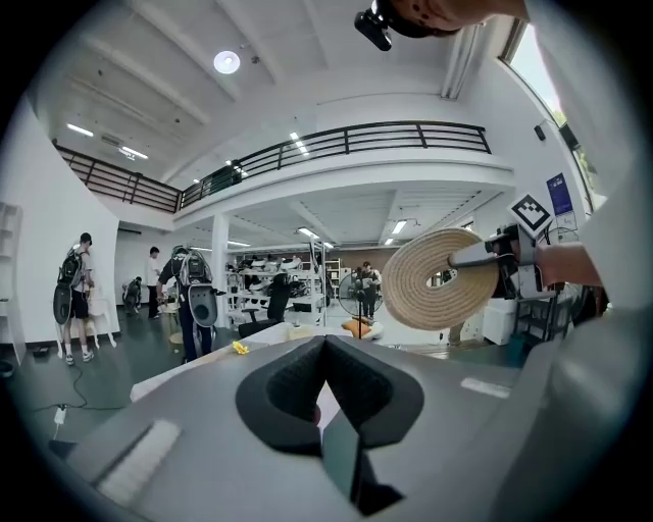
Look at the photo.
Who's farther from the camera here, the spot at (386, 132) or the spot at (337, 207)? Reply in plain English. Answer: It's the spot at (337, 207).
Is it the spot at (379, 140) or the spot at (384, 162) that's closer to the camera? Reply in plain English. Answer: The spot at (384, 162) is closer to the camera.
Camera-to-spot at (363, 217) range (feet)? Reply in plain English. Answer: Roughly 13 feet from the viewpoint.
Give me the range from the camera to the spot at (228, 270). Measure in feet. Reply in plain English. Answer: Roughly 9 feet.
is the spot at (257, 290) closer than 6.1 feet to the camera Answer: no
